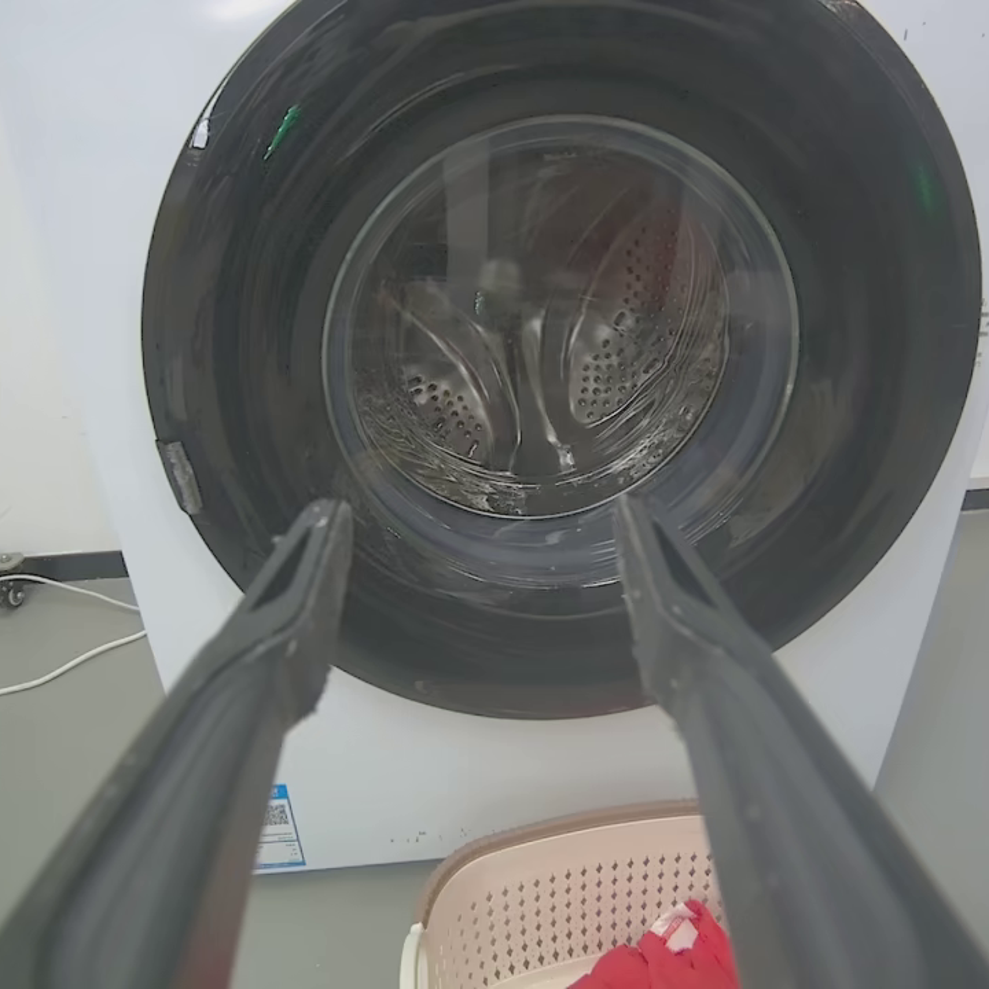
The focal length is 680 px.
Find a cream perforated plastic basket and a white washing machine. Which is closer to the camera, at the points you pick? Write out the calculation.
Cream perforated plastic basket: at (552, 890), depth ~ 54.0 cm
White washing machine: at (535, 258), depth ~ 44.8 cm
Depths: 44.8 < 54.0
Closer: white washing machine
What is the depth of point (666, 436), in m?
0.523
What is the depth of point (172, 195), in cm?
35.7
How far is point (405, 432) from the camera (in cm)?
49.5
